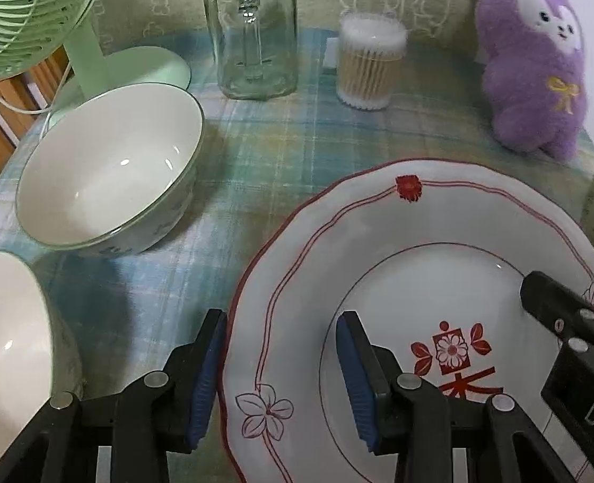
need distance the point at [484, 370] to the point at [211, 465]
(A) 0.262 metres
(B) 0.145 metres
(B)

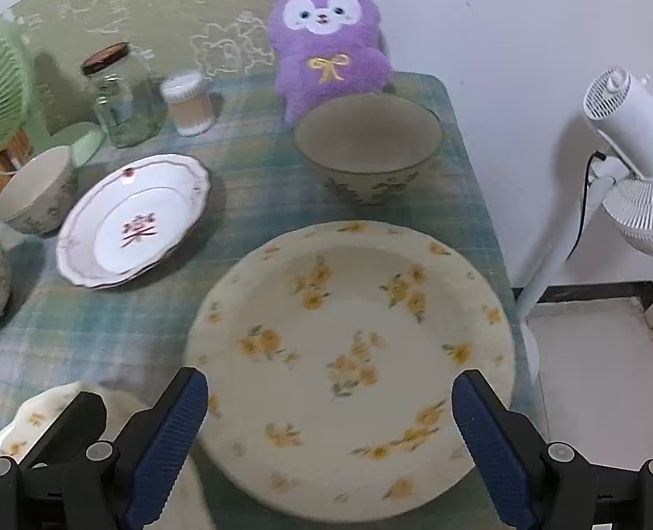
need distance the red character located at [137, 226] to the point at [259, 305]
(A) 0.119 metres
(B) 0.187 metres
(B)

